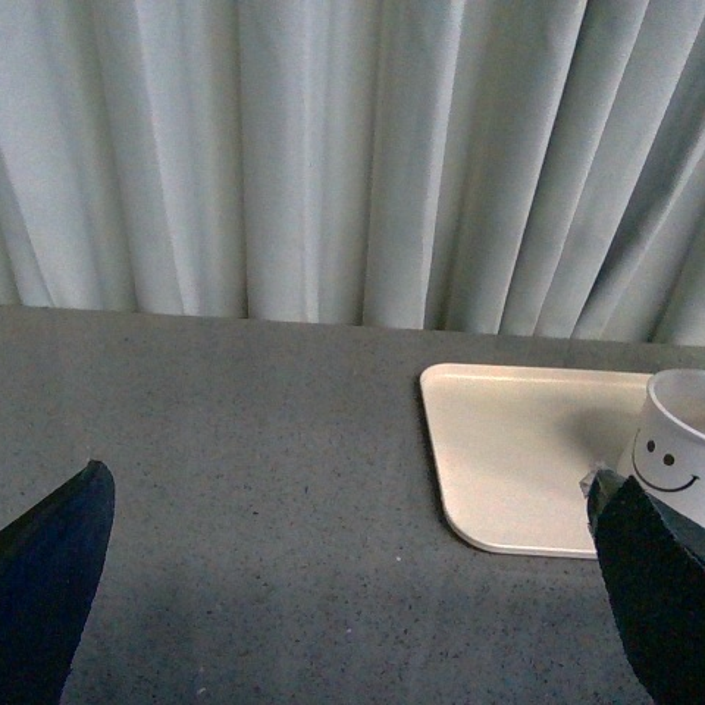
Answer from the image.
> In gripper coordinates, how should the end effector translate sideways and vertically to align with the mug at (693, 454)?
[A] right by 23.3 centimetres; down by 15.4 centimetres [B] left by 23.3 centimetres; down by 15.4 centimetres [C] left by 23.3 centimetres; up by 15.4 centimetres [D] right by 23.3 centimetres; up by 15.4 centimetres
[A]
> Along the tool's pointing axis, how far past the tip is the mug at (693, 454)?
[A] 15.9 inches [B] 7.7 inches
[B]
